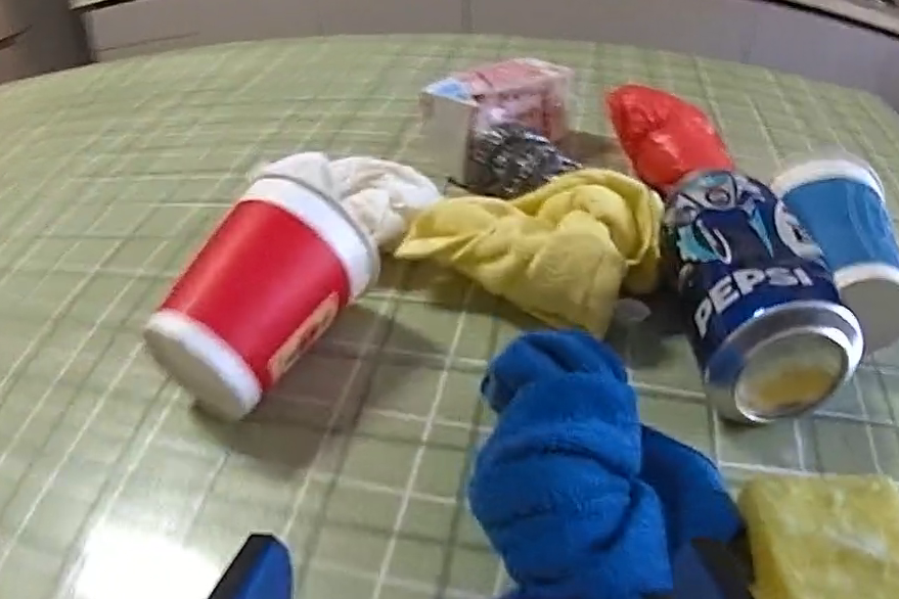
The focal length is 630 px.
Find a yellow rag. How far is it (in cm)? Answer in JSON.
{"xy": [557, 249], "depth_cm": 23.8}
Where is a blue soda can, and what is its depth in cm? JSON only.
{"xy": [774, 337], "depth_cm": 18.8}
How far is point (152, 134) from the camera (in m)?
0.42
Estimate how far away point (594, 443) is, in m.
0.17
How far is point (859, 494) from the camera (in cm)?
17.7
